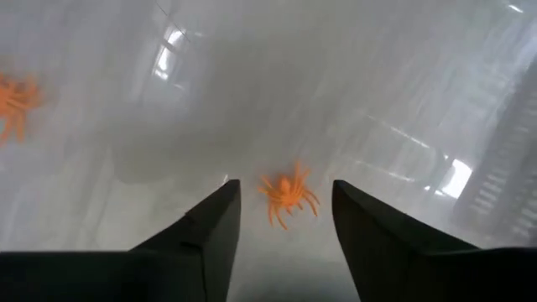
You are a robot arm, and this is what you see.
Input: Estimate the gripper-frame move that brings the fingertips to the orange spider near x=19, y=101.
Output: left 0.108 m, then up 0.036 m, then forward 0.011 m
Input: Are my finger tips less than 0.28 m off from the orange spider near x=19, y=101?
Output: yes
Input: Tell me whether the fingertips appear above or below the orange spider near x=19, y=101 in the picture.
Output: below
